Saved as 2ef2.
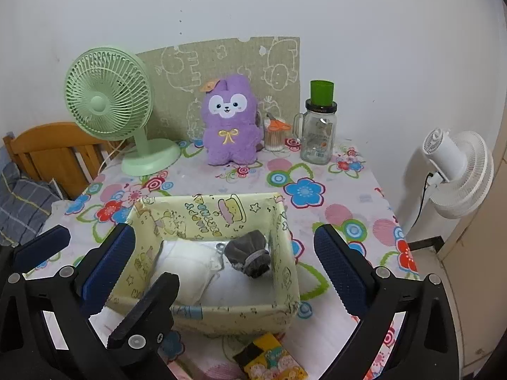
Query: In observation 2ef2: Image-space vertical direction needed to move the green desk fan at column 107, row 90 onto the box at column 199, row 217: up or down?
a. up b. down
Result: b. down
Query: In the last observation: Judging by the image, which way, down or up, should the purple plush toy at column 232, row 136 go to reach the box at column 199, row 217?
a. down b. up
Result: a. down
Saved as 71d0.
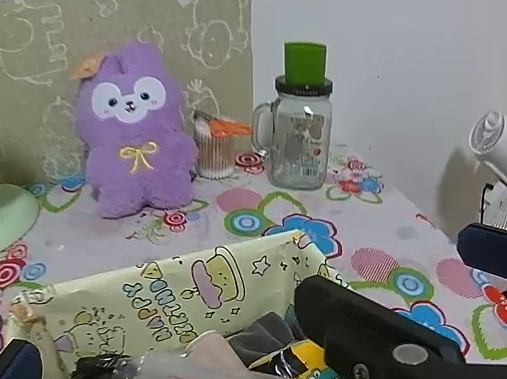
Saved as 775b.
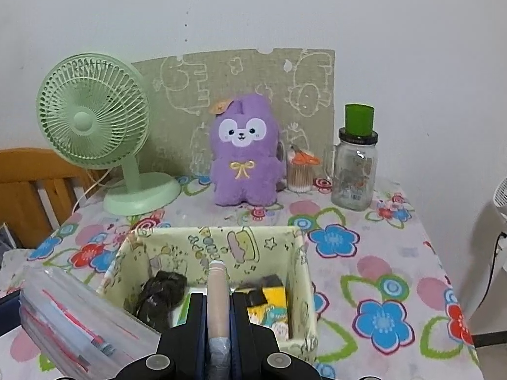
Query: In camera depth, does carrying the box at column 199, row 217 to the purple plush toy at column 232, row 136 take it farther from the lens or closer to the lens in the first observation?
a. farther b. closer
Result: a. farther
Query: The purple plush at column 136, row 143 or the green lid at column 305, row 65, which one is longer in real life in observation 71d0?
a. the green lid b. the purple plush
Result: b. the purple plush
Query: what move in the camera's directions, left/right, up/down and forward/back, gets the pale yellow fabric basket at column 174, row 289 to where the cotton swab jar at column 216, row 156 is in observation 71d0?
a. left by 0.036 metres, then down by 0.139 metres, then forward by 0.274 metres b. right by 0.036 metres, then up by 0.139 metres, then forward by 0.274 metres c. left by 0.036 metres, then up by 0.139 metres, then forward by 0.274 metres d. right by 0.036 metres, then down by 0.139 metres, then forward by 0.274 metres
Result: b. right by 0.036 metres, then up by 0.139 metres, then forward by 0.274 metres
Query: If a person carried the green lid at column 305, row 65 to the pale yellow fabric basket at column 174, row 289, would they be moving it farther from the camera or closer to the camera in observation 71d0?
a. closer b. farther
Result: a. closer
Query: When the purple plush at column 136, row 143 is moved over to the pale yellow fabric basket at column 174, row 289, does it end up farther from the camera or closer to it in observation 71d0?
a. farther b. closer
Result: b. closer
